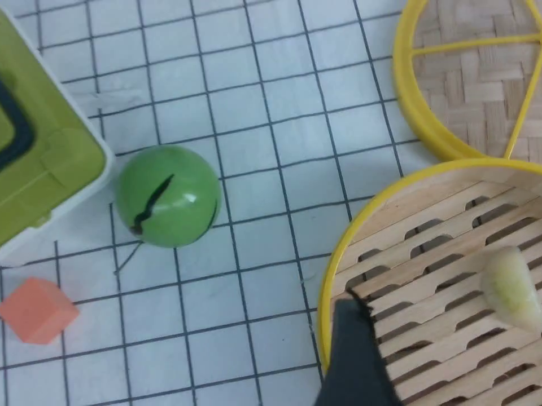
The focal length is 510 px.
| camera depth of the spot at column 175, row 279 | 39.0 centimetres. |
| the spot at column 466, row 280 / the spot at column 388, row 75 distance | 17.9 centimetres. |
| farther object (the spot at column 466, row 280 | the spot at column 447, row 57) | The spot at column 447, row 57. |
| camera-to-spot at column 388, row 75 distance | 42.1 centimetres. |
